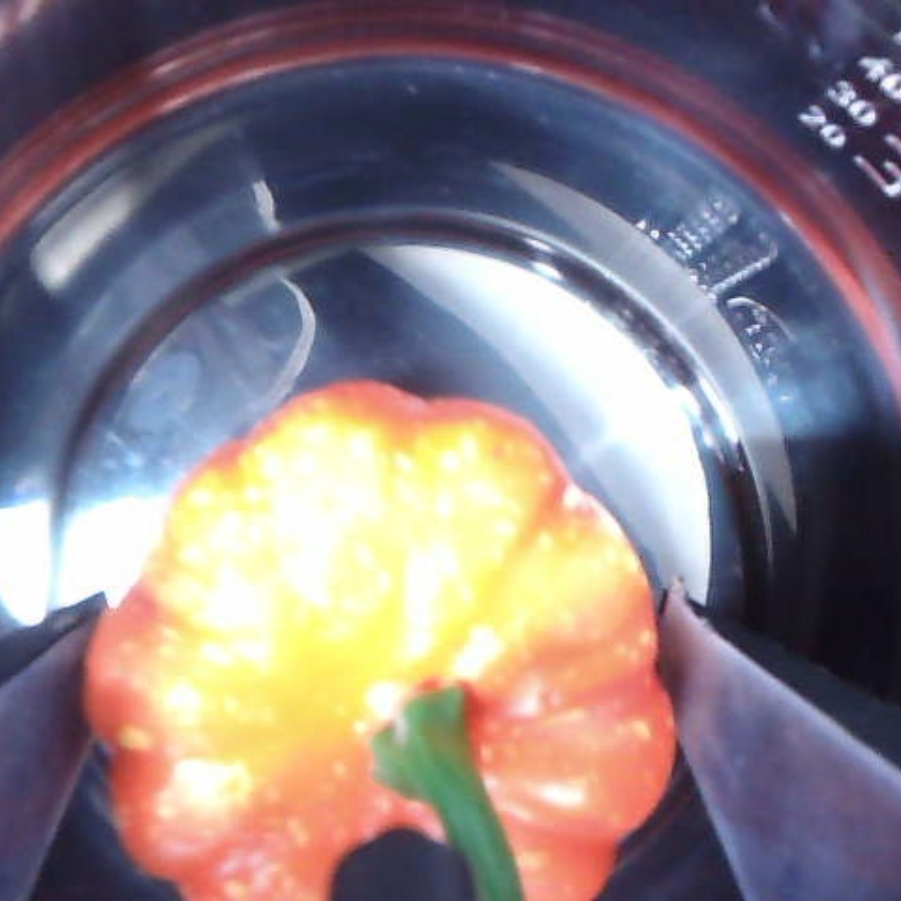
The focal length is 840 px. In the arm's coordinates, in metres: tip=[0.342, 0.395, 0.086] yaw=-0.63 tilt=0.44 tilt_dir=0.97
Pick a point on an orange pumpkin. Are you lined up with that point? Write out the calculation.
Orange pumpkin: at (338, 565)
Going straight down, the gripper lands at: (387, 611)
Offset right in the picture ≈ -0.006 m
Offset up in the picture ≈ 0.009 m
Picture right, in the arm's axes = (cos(yaw), sin(yaw)) = (cos(-0.63), sin(-0.63)) = (0.808, -0.589)
Picture up, in the arm's axes = (-sin(yaw), cos(yaw)) = (0.589, 0.808)
Move = offset right · picture right + offset up · picture up = -0.006 · (0.808, -0.589) + 0.009 · (0.589, 0.808) = (0.000, 0.011) m
Target = tip + move = (0.342, 0.395) + (0.000, 0.011) = (0.342, 0.406) m
Distance to move = √(0.000² + 0.011²) = 0.011 m
Lined up (within 0.02 m)? 0.011 < 0.02, so yes
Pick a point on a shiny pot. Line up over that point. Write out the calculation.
Shiny pot: at (824, 376)
Going straight down, the gripper lands at: (387, 611)
Offset right in the picture ≈ 0.077 m
Offset up in the picture ≈ 0.041 m
Picture right, in the arm's axes = (cos(yaw), sin(yaw)) = (cos(-0.63), sin(-0.63)) = (0.808, -0.589)
Picture up, in the arm's axes = (-sin(yaw), cos(yaw)) = (0.589, 0.808)
Move = offset right · picture right + offset up · picture up = 0.077 · (0.808, -0.589) + 0.041 · (0.589, 0.808) = (0.086, -0.012) m
Target = tip + move = (0.342, 0.395) + (0.086, -0.012) = (0.428, 0.383) m
Distance to move = √(0.086² + (-0.012)²) = 0.087 m
Lined up before moving (within 0.02 m)? 0.087 ≥ 0.02, so no
